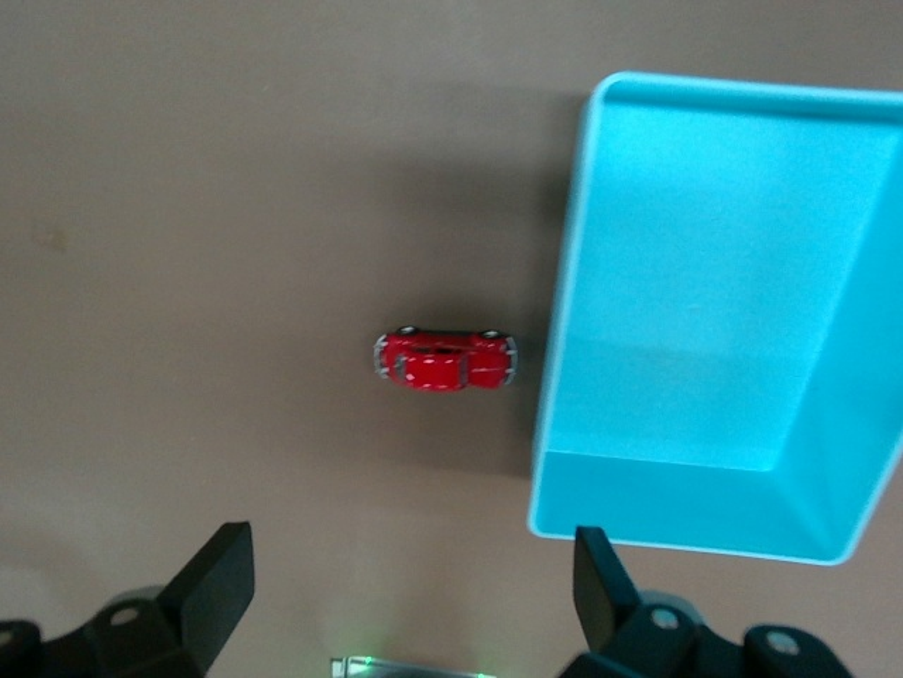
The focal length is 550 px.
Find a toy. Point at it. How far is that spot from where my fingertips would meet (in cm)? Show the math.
Where the fingertips would meet: pixel (419, 540), depth ≈ 16.4 cm
Toy: pixel (445, 362), depth ≈ 42.3 cm
Forward = object depth - fingertip depth = 42.3 - 16.4 = 25.9 cm
Right of the fingertips ≈ 0.3 cm
Down from the fingertips ≈ -4.4 cm
Distance = √(forward² + right² + down²) = √(25.9² + 0.3² + (-4.4)²) = 26.3 cm
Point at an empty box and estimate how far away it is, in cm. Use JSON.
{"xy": [704, 425], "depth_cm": 46.7}
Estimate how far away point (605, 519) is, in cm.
42.0
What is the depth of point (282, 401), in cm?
49.1
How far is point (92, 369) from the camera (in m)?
0.492
